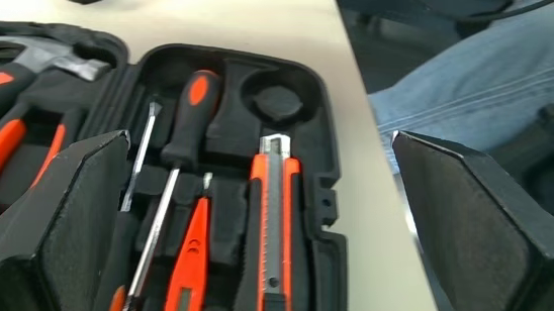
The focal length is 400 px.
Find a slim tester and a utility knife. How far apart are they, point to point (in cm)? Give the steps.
Slim tester: pixel (185, 286), depth ≈ 19.6 cm
Utility knife: pixel (271, 245), depth ≈ 21.2 cm
Gap across the image ≈ 4.6 cm
Depth gap = 21.2 − 19.6 = 1.6 cm
Straight-line distance = √(gap across the image² + depth gap²) = √(4.6² + 1.6²) = 4.9 cm
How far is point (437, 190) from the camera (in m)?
0.083
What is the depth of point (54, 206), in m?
0.066
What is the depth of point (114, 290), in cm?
19.1
